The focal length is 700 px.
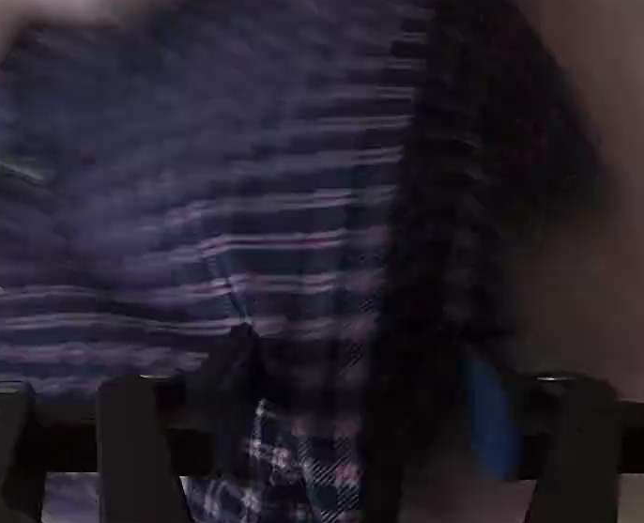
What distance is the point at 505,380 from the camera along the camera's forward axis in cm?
10.4

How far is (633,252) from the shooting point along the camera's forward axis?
203 millimetres

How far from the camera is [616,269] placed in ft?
0.666

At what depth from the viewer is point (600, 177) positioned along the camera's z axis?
213mm

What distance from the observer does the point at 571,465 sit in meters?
0.076
